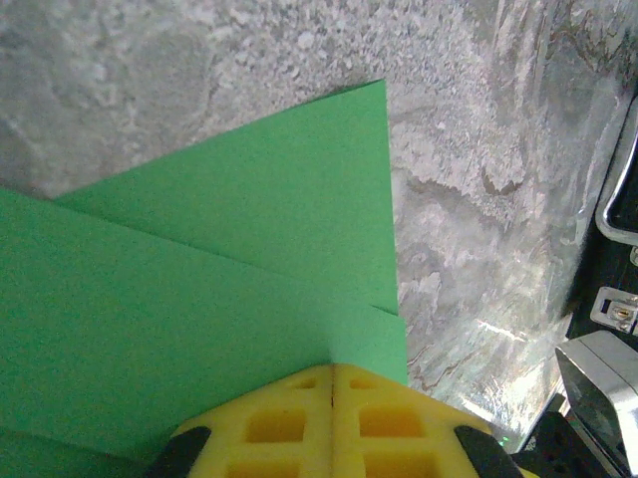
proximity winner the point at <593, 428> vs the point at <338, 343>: The point at <338, 343>
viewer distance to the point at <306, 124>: 0.066 m
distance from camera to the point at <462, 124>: 0.105 m
